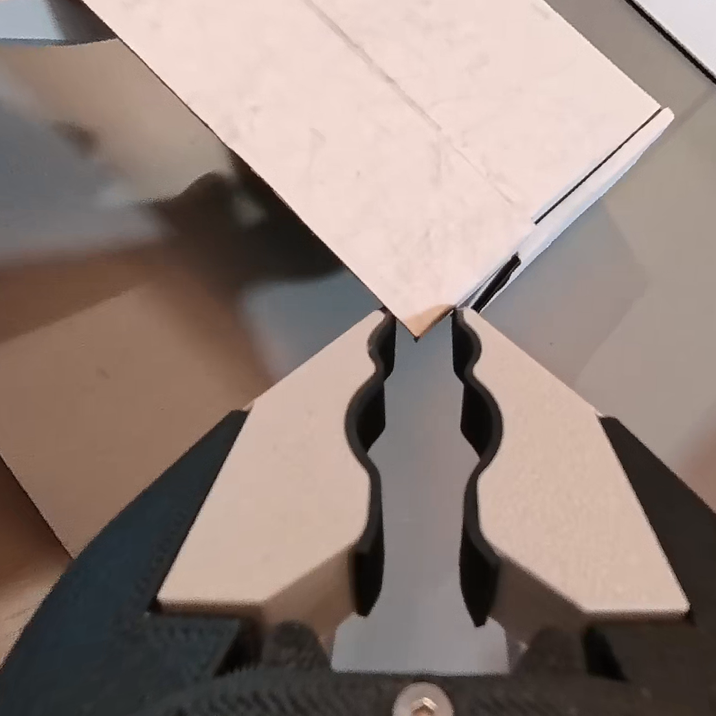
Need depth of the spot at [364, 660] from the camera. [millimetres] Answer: Close to 168 mm.
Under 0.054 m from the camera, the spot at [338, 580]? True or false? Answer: false
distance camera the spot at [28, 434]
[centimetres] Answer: About 18.5 cm.
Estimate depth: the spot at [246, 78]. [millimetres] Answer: 147 mm from the camera.
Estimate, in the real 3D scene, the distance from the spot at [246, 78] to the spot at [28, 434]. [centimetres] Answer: Best guess: 13.1 cm.
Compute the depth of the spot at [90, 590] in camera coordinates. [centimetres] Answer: It's about 7.0 cm away.
